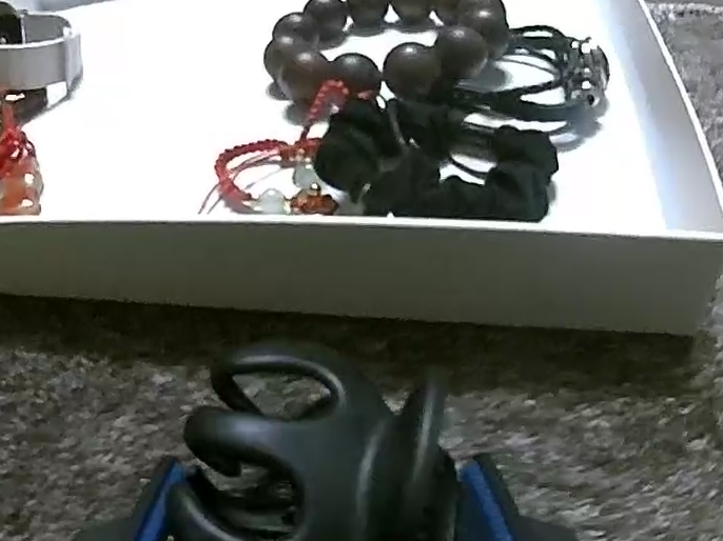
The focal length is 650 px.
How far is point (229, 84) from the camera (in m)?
0.250
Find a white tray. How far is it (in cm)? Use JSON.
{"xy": [175, 12], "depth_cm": 31.2}
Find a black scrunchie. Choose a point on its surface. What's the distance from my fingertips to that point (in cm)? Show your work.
Where the fingertips would meet: pixel (326, 477), depth: about 12.9 cm
Black scrunchie: pixel (386, 155), depth: about 17.4 cm
Ahead = object depth - fingertip depth = 17.4 - 12.9 = 4.5 cm
Right of the fingertips: about 1.7 cm
Down from the fingertips: about -7.6 cm
Straight-line distance = sqrt(ahead^2 + right^2 + down^2) = sqrt(4.5^2 + 1.7^2 + (-7.6)^2) = 9.0 cm
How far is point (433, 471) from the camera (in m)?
0.105
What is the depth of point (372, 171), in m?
0.170
